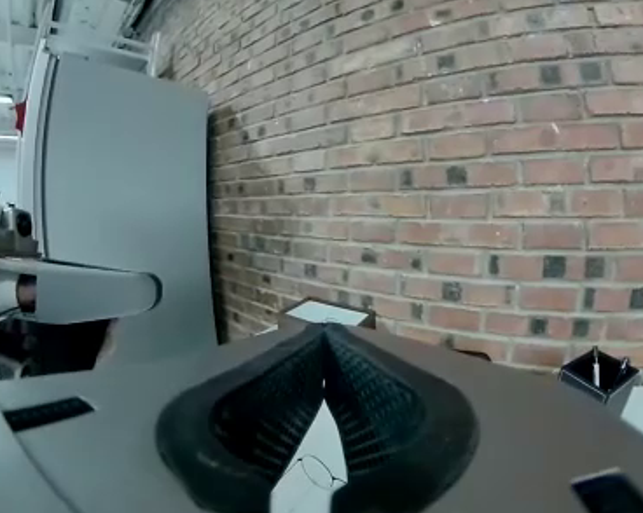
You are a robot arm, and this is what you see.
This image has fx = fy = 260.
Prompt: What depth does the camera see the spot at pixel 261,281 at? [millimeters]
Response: Approx. 850 millimeters

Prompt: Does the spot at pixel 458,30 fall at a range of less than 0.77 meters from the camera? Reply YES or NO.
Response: YES

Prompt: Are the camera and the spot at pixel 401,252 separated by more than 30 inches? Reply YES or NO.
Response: NO

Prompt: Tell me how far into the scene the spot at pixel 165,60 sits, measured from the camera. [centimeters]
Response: Approx. 104.0 centimeters

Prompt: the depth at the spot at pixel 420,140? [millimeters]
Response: Approx. 481 millimeters

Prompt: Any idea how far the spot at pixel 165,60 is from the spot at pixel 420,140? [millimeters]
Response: Approx. 1441 millimeters

